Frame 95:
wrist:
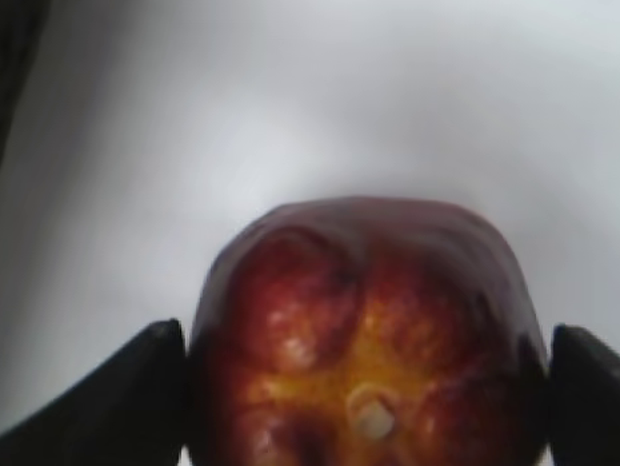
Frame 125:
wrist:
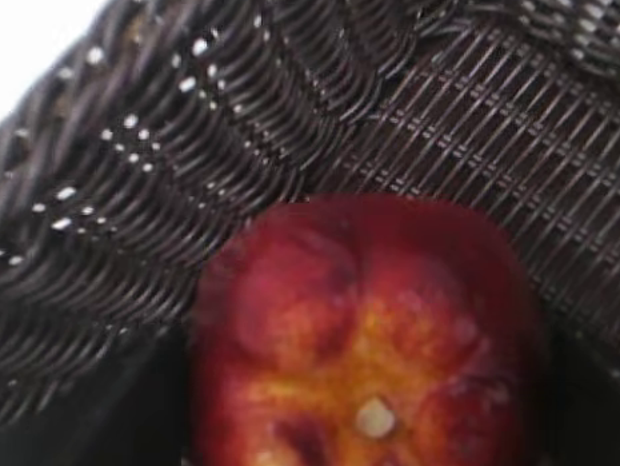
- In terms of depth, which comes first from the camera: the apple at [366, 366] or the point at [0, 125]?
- the apple at [366, 366]
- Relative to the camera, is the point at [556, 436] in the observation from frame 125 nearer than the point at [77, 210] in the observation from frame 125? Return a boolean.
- true
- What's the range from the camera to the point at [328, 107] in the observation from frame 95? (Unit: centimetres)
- ~17.3 centimeters
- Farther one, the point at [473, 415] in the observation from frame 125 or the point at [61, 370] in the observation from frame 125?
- the point at [61, 370] in the observation from frame 125
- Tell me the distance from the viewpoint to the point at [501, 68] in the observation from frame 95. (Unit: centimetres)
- ~17.2 centimeters
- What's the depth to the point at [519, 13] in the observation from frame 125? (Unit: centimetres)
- ~21.4 centimeters
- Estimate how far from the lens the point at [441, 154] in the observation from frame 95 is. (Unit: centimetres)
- ~17.4 centimeters
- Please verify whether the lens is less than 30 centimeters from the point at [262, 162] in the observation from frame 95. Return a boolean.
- true
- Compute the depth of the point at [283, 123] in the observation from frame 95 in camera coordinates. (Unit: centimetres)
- ~17.4 centimeters
